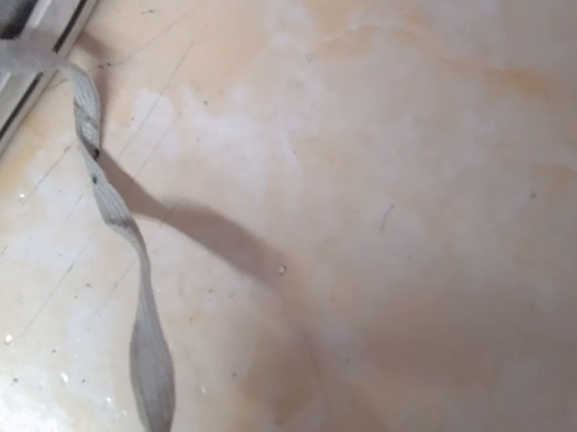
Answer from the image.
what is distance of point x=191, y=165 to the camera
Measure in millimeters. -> 137
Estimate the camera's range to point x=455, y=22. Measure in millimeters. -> 151
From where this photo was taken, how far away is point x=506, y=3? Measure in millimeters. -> 154
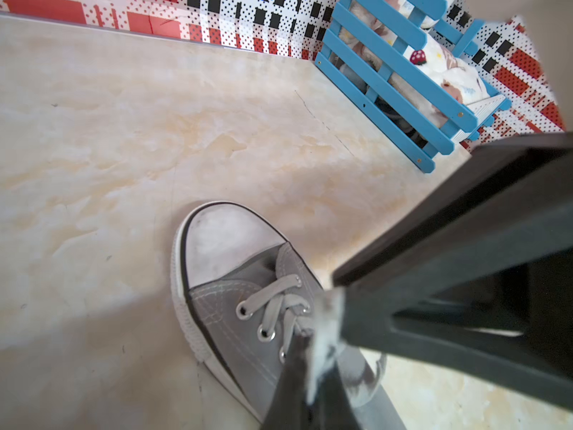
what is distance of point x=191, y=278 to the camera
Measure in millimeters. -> 145
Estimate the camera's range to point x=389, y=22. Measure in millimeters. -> 348
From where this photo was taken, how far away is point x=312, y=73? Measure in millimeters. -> 446
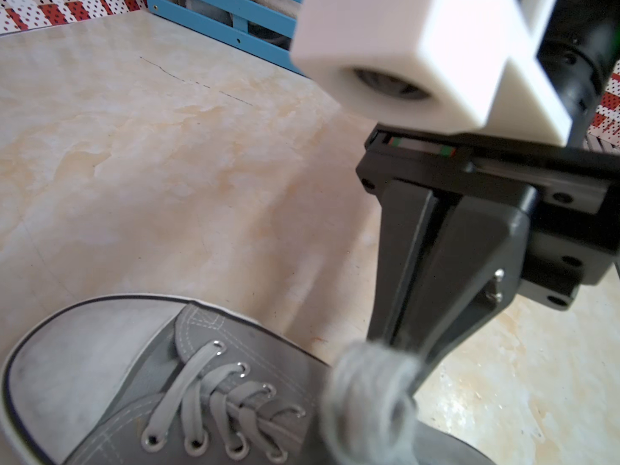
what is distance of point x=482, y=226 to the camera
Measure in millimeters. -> 88
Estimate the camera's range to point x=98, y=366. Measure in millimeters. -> 130
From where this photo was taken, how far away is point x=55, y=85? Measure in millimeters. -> 307
